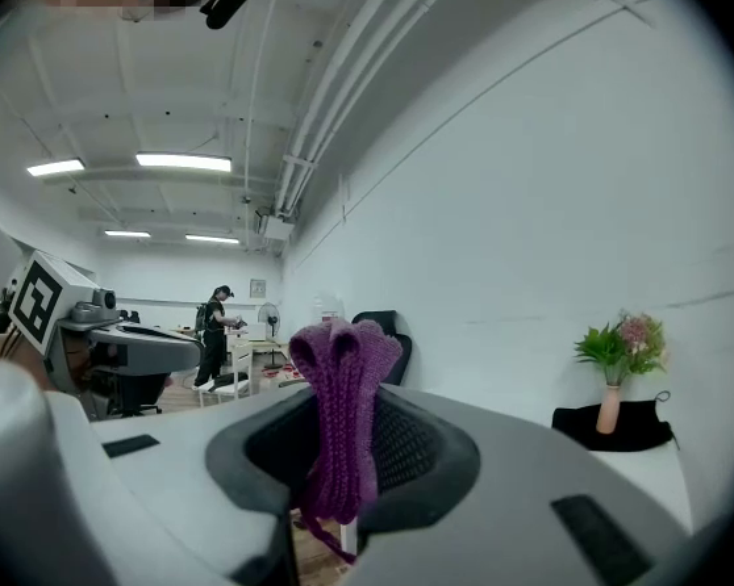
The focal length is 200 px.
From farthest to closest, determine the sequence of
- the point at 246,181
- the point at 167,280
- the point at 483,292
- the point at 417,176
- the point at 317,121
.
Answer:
the point at 167,280 → the point at 246,181 → the point at 317,121 → the point at 417,176 → the point at 483,292

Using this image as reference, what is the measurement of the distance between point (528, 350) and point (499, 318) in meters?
0.165

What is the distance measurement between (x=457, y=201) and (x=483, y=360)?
29.68 inches

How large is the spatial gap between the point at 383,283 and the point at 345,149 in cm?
182.4

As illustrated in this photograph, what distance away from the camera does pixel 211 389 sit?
139.0cm

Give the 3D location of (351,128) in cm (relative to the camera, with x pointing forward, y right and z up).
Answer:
(192.3, -15.1, 195.7)

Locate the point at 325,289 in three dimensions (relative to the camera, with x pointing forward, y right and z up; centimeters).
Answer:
(235.3, -49.9, 3.8)

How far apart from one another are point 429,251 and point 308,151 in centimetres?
173.5

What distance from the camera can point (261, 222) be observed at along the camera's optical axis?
3.294 metres

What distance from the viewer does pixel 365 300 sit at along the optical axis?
1603mm

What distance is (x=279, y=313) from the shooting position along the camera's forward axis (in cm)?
467.3

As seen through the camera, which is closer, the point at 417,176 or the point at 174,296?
the point at 417,176

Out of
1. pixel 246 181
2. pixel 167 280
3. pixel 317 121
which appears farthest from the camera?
pixel 167 280

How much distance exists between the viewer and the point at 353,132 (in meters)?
1.888

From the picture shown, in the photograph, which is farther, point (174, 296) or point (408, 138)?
point (174, 296)

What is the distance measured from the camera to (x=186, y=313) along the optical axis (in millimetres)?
3665

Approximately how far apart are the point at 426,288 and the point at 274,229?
3331 mm

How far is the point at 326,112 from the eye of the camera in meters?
1.338

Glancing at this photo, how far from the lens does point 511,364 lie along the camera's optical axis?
66.4cm

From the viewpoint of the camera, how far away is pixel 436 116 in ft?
3.151

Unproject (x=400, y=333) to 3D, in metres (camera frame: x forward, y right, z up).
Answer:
(1.225, 0.210, -0.250)

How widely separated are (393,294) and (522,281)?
0.771 m
